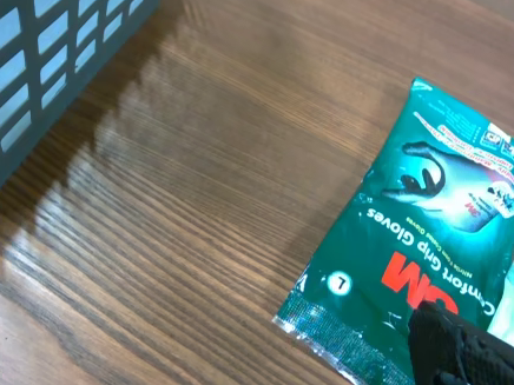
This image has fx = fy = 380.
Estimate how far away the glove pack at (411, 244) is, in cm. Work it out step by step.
Actual span: about 12.8 cm
Edges: (345, 206), (501, 297)
Span in pixels = sqrt((501 - 345)^2 + (297 - 206)^2) = 181 px
Distance = focal length * actual span / span in pixels = 380 * 12.8 / 181 = 26.9 cm
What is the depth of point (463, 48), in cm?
46.0
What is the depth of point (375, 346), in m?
0.232
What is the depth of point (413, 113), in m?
0.342
